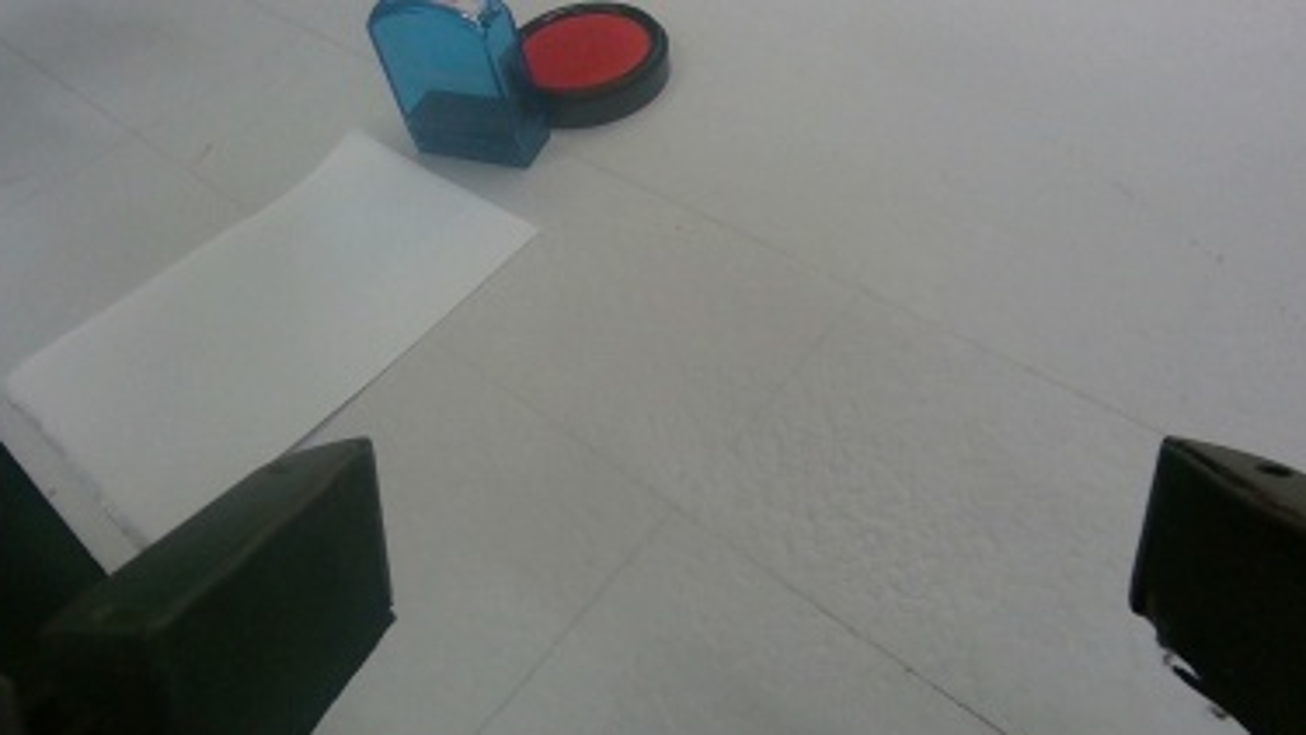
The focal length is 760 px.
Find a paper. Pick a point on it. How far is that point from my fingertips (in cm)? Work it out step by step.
Where the fingertips would meet: at (747, 460), depth ≈ 11.2 cm
Paper: at (266, 329), depth ≈ 24.9 cm
Ahead = object depth - fingertip depth = 24.9 - 11.2 = 13.7 cm
Right of the fingertips ≈ -14.8 cm
Down from the fingertips ≈ -3.5 cm
Total distance = √(ahead² + right² + down²) = √(13.7² + (-14.8)² + (-3.5)²) = 20.5 cm
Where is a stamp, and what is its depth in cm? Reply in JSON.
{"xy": [454, 81], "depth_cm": 26.2}
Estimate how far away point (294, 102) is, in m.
0.322
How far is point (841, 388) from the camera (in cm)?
21.5
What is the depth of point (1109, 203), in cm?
24.4
